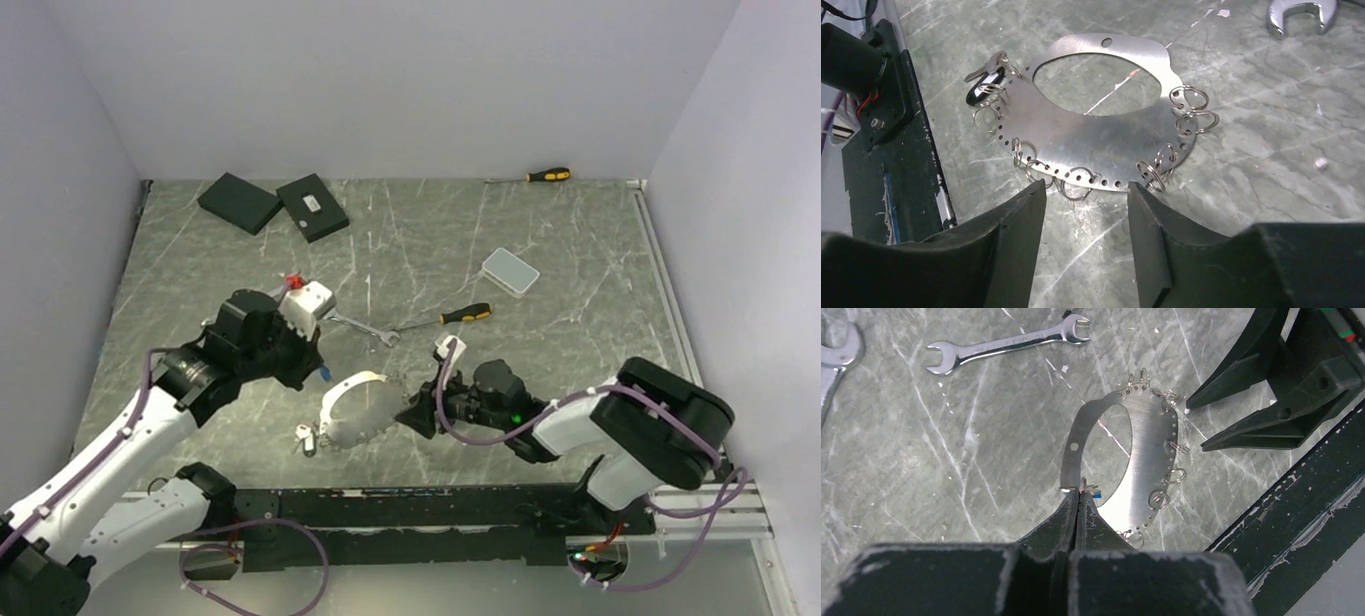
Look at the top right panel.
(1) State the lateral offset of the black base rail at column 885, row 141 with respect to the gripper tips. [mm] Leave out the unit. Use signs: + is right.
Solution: -225
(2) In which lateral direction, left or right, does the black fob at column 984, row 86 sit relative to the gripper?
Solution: left
